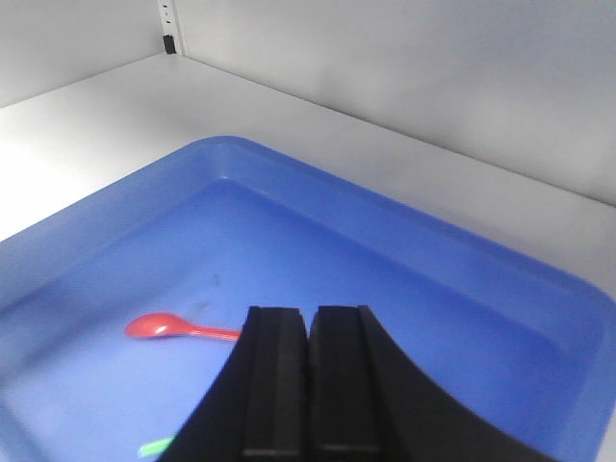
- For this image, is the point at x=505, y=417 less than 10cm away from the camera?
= no
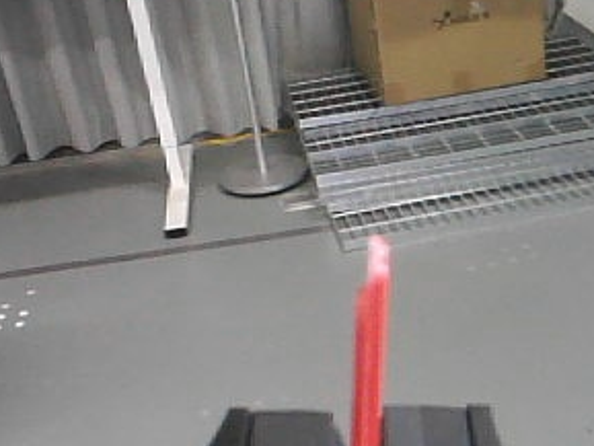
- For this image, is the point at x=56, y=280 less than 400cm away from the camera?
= yes
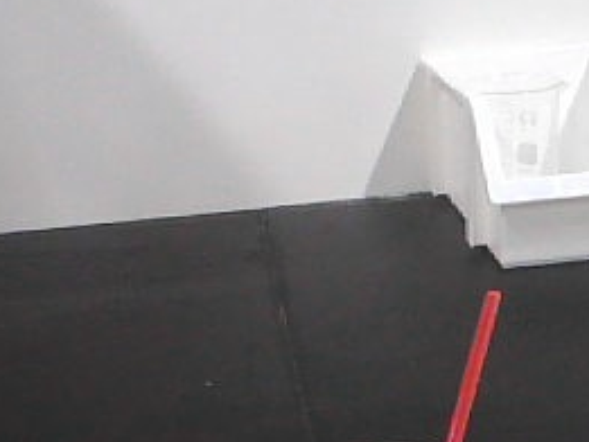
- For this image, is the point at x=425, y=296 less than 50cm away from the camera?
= no
